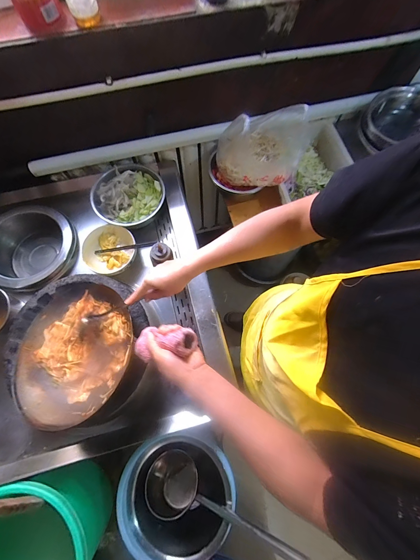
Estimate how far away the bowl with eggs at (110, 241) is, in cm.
80.8
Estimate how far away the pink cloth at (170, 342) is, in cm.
47.7
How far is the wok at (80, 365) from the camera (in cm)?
65.3
